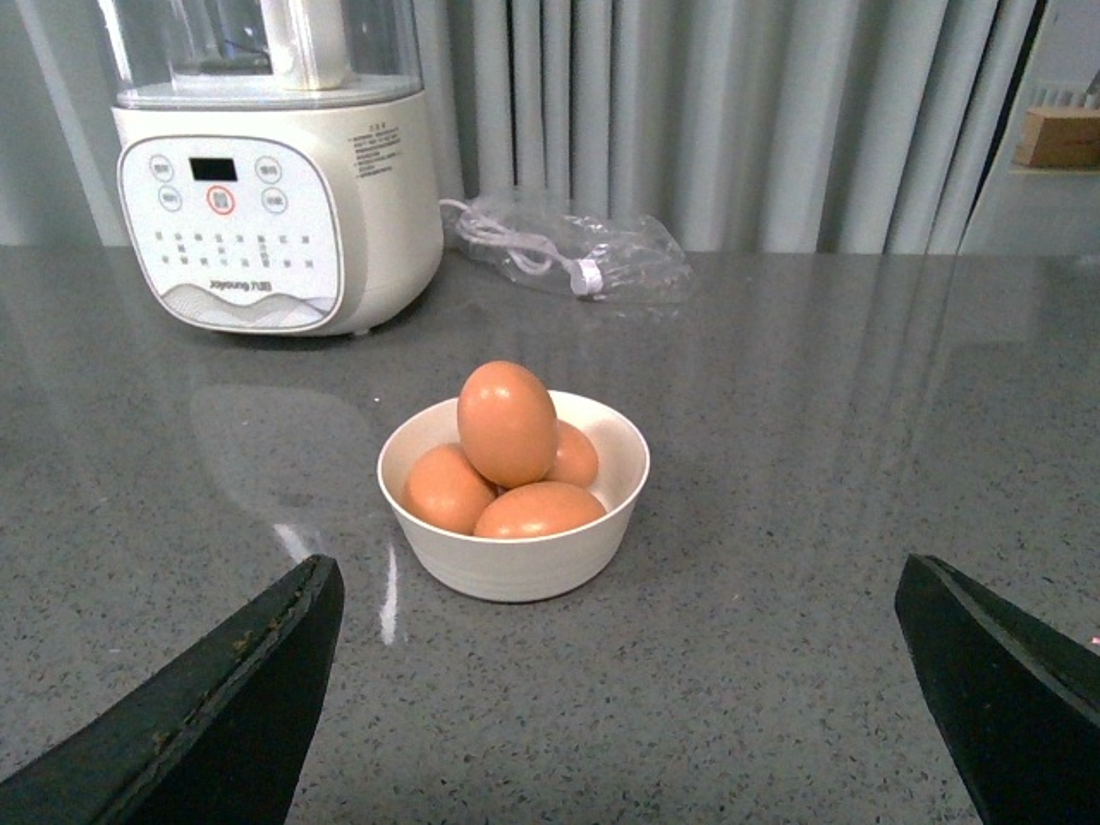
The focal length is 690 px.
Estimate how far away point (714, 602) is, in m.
0.290
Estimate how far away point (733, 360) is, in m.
0.494
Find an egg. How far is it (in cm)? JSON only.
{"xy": [506, 408], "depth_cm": 28.1}
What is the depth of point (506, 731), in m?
0.239
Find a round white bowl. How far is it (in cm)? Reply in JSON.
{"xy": [487, 568], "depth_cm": 27.0}
